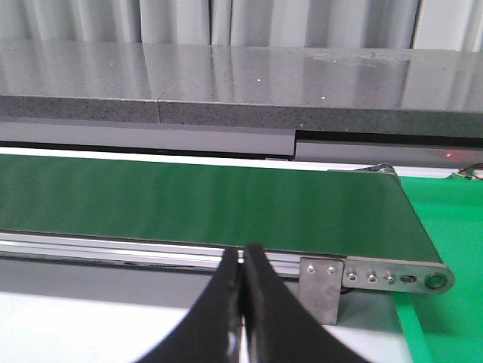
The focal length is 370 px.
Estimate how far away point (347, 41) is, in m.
1.158
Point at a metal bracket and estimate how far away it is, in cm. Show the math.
Location: (321, 274)
Edges: (299, 289), (339, 292)
Span in pixels = sqrt((339 - 299)^2 + (292 - 289)^2) = 40 px
Actual span ≈ 3.3 cm
Depth = focal length * actual span / span in pixels = 370 * 3.3 / 40 = 30.5 cm
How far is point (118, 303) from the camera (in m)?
0.346
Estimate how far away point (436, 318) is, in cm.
32.5
